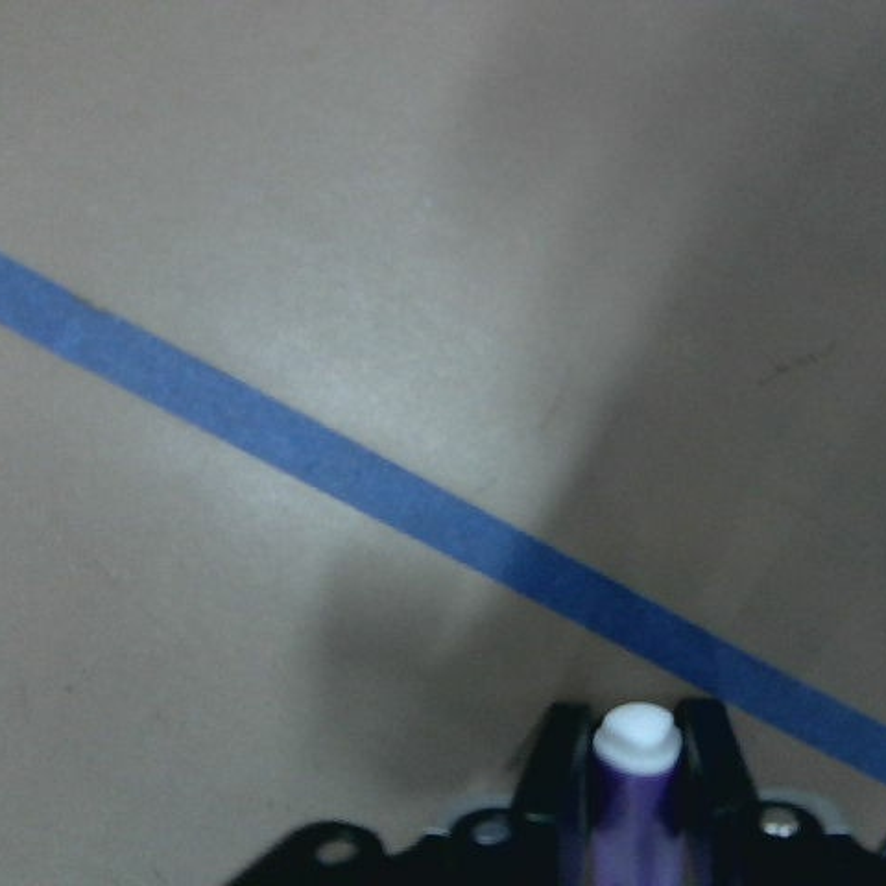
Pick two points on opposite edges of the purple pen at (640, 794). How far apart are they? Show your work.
Real size ≈ 1.1 cm
Endpoints: (597, 794), (672, 794)
Apparent size = 672 - 597 = 75 px
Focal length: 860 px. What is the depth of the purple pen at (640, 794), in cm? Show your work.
Distance = focal length · real size / apparent size = 860 · 1.1 / 75 = 12.6 cm
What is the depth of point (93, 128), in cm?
12.6
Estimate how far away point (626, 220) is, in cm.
13.4
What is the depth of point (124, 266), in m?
0.13
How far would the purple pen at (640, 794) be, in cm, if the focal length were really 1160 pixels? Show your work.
Distance = focal length · real size / apparent size = 1160 · 1.1 / 75 = 17.0 cm
